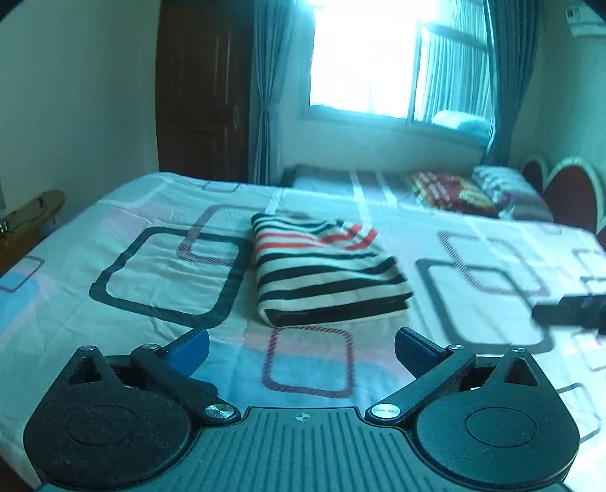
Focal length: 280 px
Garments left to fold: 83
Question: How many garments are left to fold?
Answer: There are 83 garments left to fold.

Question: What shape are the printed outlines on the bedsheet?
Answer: They are rectangles with rounded corners.

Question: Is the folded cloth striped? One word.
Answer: Yes

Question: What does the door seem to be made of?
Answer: The door seems to be made of wood.

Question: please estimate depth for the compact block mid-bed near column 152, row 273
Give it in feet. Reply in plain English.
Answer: The compact block mid-bed near column 152, row 273 is at a depth of 1.4 ft.

